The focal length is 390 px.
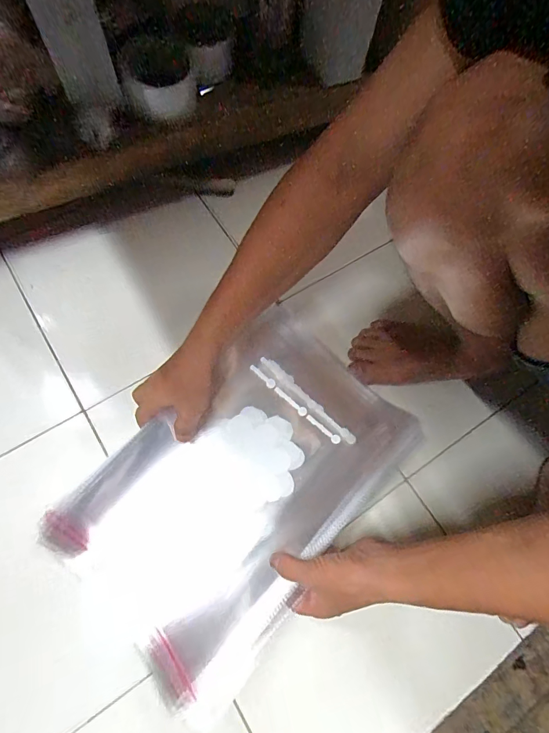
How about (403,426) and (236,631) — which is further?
(403,426)

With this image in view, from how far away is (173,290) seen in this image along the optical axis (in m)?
0.61

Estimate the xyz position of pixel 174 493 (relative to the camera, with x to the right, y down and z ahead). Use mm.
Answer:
(-119, 151, 463)

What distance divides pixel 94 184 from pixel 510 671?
0.80 metres

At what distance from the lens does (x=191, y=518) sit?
0.46 meters

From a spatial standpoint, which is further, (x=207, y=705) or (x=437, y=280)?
(x=207, y=705)

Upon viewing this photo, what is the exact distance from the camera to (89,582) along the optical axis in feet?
1.42

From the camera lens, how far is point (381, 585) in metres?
0.35

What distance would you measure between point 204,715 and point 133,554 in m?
0.16

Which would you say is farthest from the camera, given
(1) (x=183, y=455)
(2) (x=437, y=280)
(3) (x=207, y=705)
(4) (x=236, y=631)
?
(1) (x=183, y=455)

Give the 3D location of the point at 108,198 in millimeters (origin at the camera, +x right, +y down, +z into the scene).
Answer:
(-246, -249, 578)

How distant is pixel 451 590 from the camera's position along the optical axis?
0.32 meters

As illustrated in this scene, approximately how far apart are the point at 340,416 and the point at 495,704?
356 mm

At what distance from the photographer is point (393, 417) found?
19.46 inches

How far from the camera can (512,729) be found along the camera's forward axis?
424mm

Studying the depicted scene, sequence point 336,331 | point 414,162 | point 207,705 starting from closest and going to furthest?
point 414,162 < point 207,705 < point 336,331

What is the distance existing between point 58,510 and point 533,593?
45.3 centimetres

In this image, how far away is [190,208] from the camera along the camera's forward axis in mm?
648

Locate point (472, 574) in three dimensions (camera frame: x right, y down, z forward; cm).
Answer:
(15.9, 16.7, 31.3)

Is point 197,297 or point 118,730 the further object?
point 197,297

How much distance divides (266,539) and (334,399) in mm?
192

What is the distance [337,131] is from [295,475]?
1.206 ft

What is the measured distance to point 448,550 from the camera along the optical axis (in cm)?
33.4
